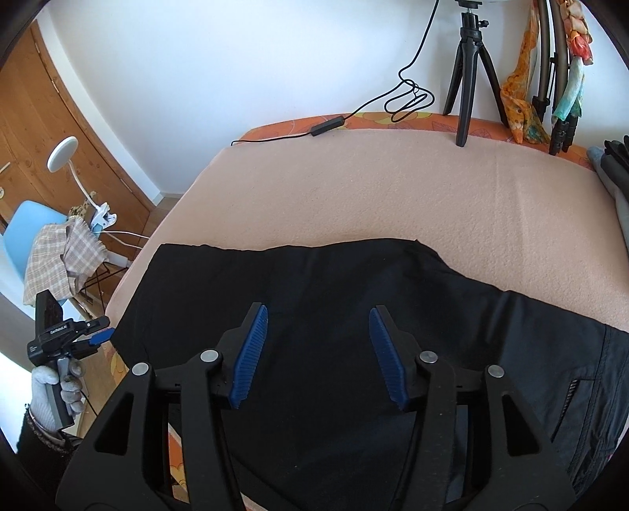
The spot at 489,336 is how far from the pants seen at 315,283? Give it in centimetres. A rough figure will do. Digits only.
=> 16
How much distance separates the camera from the spot at 447,69? Give it in centimetres. A rough figure will do. Digits only.
=> 27
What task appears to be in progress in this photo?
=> A black garment appears to be being handled with grippers on a covered surface, possibly in order to fold it.
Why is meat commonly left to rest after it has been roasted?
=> Resting allows the meat to retain more of its juices when it is carved.
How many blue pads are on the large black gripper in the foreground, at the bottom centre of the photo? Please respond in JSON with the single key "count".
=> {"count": 2}
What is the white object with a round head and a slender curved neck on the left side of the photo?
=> It appears to be a desk lamp.
